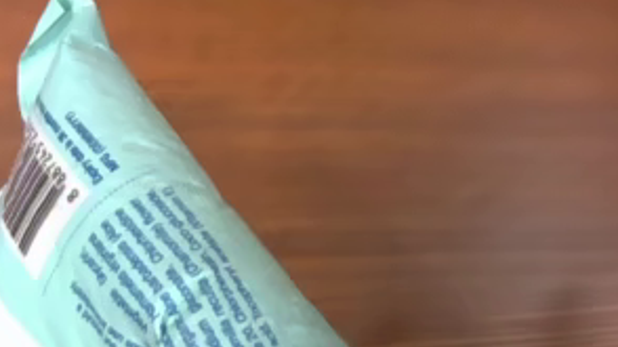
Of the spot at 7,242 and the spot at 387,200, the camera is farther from the spot at 387,200.
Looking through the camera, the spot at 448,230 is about 14.3 inches away.
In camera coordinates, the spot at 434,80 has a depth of 14.4 inches.
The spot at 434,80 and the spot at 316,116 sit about 2.6 inches from each other.
